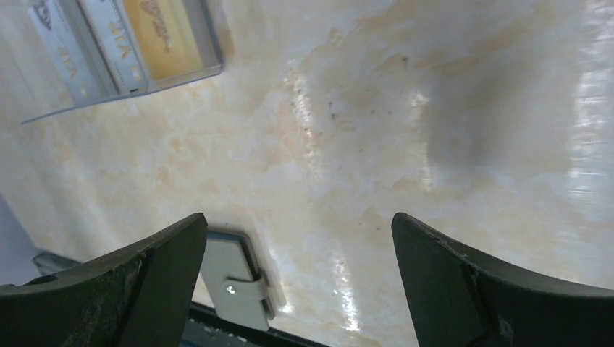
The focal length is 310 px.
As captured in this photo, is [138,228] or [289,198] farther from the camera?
[138,228]

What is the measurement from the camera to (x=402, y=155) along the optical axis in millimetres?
182

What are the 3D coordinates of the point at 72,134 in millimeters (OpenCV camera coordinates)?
(-278, -49, 366)

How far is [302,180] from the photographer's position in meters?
0.226

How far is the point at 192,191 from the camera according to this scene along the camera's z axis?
297mm

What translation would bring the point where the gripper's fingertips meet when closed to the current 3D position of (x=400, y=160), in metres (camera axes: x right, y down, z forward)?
(0.059, -0.030, 0.035)

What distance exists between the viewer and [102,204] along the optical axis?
408mm

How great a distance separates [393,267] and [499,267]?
0.142 meters

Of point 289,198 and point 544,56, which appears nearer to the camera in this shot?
point 544,56

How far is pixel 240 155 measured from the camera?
24.5 centimetres

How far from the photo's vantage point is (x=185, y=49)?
201 mm

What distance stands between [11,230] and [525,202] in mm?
913

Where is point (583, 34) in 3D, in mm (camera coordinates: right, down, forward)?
(110, -56, 124)

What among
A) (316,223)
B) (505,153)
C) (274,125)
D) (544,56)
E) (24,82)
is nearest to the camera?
(544,56)

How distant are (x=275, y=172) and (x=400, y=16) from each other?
0.434 feet

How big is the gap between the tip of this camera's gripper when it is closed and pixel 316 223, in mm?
91

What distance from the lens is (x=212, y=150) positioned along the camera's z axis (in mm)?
258

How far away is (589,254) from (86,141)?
1.480ft

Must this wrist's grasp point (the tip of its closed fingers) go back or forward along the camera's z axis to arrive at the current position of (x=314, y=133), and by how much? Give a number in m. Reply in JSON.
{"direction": "forward", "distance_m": 0.055}

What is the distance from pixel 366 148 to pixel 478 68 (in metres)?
0.072

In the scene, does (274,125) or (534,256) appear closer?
(534,256)

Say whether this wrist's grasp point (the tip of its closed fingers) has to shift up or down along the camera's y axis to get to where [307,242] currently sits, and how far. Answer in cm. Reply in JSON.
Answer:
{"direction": "down", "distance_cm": 3.3}

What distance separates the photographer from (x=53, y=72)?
1.075ft

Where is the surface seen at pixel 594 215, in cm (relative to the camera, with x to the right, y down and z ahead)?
(13.8, 1.9, 14.8)

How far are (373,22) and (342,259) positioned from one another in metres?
0.164

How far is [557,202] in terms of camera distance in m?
0.153

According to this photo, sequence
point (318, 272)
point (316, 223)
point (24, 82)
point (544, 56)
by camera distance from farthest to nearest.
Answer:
point (24, 82) > point (318, 272) > point (316, 223) > point (544, 56)
